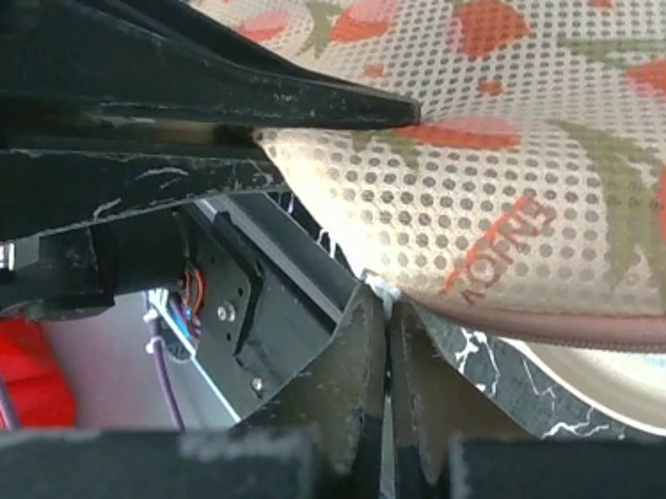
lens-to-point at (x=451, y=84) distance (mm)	149
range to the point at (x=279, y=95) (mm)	124
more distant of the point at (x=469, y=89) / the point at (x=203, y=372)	point at (x=203, y=372)
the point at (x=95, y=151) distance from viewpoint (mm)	119
